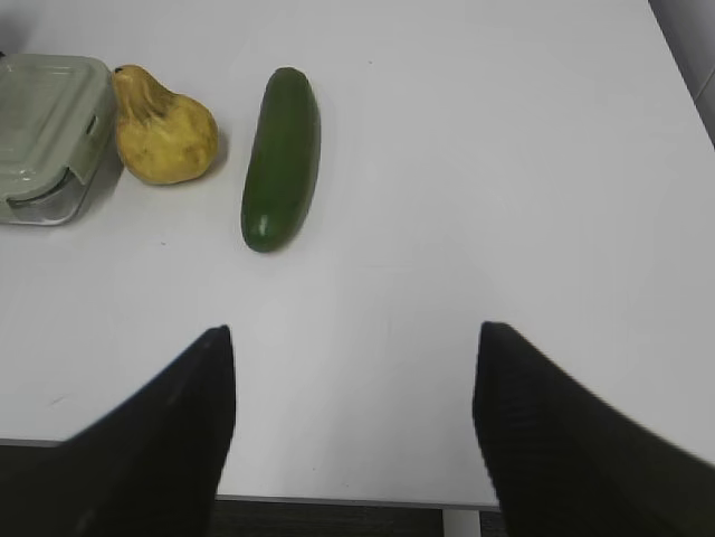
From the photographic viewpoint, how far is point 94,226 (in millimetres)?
415

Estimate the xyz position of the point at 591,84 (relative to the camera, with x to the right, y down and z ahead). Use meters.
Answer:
(0.214, -0.151, 0.511)

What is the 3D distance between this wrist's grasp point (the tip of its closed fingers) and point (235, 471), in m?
0.234

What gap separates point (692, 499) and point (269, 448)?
0.966 ft

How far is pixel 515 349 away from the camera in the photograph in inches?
4.08

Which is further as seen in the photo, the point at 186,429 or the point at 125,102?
the point at 125,102

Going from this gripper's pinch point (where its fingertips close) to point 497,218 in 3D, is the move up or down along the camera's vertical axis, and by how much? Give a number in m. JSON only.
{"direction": "up", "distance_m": 0.048}

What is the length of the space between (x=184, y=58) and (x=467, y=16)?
0.943 ft

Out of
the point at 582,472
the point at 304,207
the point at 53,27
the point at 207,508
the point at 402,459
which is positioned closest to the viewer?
the point at 582,472

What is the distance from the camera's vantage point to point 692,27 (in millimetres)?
557

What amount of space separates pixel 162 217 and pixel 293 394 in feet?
0.576

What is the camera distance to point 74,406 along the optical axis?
0.339 meters

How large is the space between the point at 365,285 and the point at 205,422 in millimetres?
293

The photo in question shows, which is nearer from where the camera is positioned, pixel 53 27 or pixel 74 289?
pixel 74 289

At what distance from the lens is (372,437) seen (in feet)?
1.082

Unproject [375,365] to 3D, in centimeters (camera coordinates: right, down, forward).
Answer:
(1.0, 7.6, 35.5)

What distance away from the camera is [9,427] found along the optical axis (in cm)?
33.1

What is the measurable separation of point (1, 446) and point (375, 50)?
17.28 inches

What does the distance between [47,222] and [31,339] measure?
87mm

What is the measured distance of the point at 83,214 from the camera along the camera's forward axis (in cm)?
42.1

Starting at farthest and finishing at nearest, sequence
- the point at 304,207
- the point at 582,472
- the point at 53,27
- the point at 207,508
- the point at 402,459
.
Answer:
the point at 53,27
the point at 304,207
the point at 402,459
the point at 207,508
the point at 582,472

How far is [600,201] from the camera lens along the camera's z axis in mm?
431

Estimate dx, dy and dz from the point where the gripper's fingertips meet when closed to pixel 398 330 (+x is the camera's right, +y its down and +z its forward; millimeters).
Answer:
(27, 30, 248)

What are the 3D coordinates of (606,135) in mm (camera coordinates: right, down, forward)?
(211, -96, 473)

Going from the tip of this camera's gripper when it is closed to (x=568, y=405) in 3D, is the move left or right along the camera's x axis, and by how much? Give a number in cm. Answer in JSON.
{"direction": "right", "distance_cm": 3.3}

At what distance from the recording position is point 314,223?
41.9 centimetres
